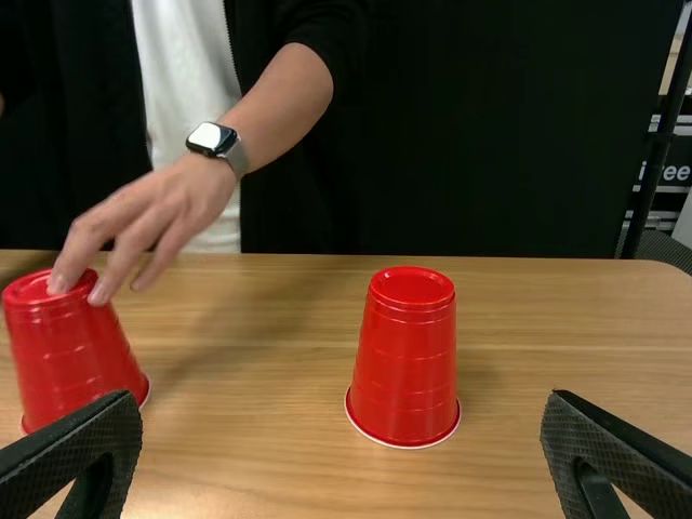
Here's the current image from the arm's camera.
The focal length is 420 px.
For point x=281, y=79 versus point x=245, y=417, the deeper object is point x=281, y=79.
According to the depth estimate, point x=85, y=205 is 656 mm from the camera.
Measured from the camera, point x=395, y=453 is 308 mm away.
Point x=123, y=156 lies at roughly 622 mm from the camera.
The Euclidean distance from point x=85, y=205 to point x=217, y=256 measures 230 mm.
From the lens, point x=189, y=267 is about 605 mm away.
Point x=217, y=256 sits 638 mm from the camera.
